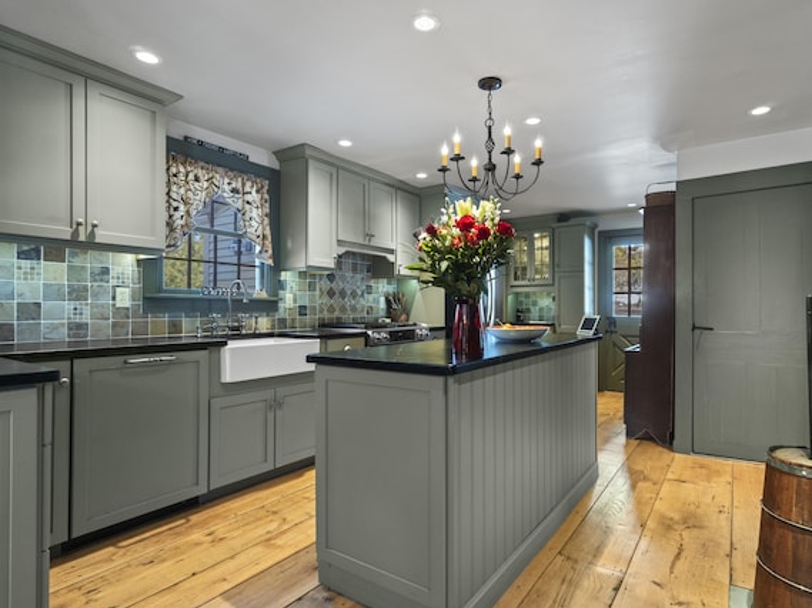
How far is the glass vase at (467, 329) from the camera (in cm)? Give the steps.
Opposite edges: (468, 297), (467, 360)
Real size: about 26.9 cm
Apparent size = sqrt((468 - 467)^2 + (360 - 297)^2) = 63 px
Focal length: about 470 px
Distance = focal length * real size / apparent size = 470 * 26.9 / 63 = 200.7 cm
